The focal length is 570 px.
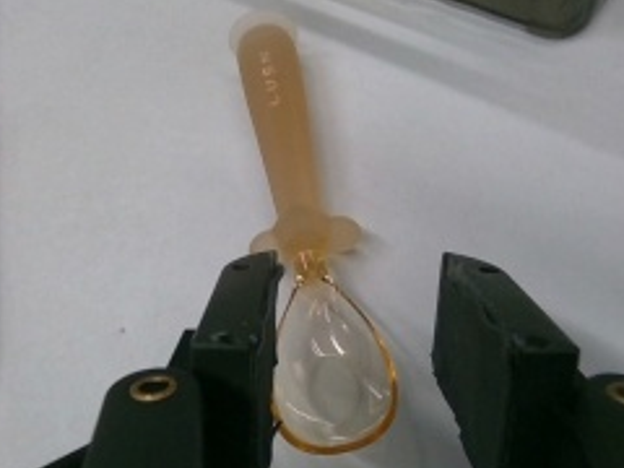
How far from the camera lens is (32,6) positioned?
0.725 ft

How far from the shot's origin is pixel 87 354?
0.141 metres

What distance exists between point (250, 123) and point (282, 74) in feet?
0.056

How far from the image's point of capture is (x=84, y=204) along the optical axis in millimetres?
166

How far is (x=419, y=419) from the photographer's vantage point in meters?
0.120

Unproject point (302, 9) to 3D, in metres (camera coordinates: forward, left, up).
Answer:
(0.193, 0.003, 0.076)

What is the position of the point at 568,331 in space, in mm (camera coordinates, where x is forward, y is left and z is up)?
(125, -56, -22)

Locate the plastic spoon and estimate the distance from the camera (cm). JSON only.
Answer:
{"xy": [310, 256], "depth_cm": 14.0}

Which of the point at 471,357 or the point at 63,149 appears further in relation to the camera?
the point at 63,149

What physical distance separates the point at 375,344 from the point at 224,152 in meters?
0.074

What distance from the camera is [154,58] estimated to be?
19.3 centimetres

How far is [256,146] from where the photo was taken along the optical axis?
16.5 cm

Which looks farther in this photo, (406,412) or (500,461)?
(406,412)

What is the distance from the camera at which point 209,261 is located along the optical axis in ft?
0.487

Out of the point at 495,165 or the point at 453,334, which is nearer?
the point at 453,334

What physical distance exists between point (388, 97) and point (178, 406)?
0.125 metres

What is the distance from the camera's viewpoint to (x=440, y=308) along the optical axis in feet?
0.317

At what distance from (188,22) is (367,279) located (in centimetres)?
12.0
